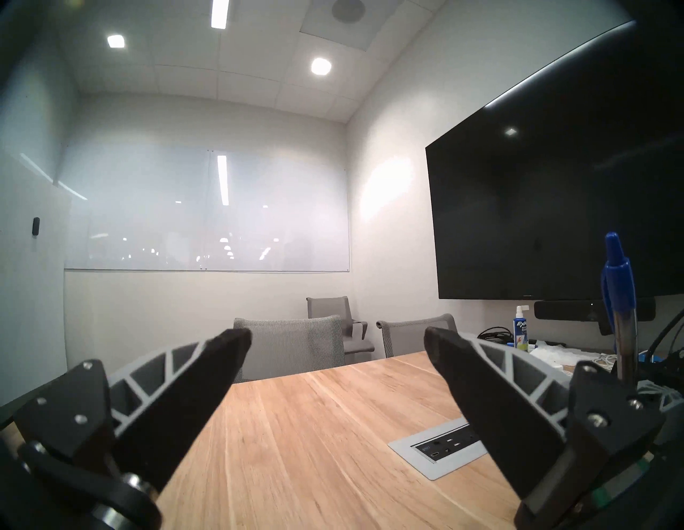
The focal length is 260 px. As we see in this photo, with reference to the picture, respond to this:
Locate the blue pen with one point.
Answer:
(617, 284)

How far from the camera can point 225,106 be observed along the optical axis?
8.277 ft

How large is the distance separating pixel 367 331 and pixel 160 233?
2124mm

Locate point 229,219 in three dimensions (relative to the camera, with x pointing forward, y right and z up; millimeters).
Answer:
(2432, -1057, 417)

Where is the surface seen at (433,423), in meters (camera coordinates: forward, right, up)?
(0.489, 0.189, -0.325)

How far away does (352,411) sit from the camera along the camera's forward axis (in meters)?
0.570

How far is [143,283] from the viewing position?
2.087 m

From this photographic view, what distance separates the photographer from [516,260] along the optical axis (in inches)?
41.63

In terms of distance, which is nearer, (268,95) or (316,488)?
(316,488)

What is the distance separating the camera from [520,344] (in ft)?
3.090

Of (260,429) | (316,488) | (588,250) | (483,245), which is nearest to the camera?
(316,488)

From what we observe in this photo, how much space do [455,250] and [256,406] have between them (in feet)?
3.943

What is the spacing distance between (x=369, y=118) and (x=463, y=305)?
2023 mm

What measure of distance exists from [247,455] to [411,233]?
1755 millimetres

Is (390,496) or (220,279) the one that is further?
(220,279)

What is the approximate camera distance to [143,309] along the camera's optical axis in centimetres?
206.0

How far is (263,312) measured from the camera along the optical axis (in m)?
2.446

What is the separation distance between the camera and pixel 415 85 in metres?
1.834
